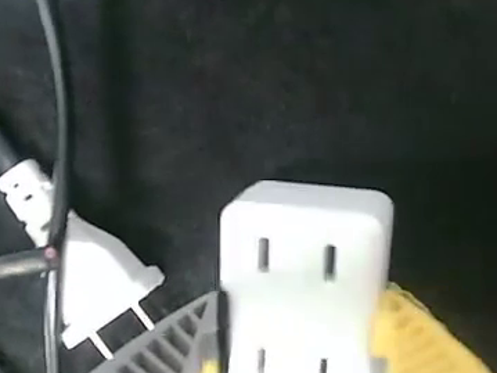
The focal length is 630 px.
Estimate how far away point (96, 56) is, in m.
0.130
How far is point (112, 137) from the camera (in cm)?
13.4
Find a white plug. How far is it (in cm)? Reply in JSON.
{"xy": [305, 248], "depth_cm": 11.7}
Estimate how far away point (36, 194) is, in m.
0.136
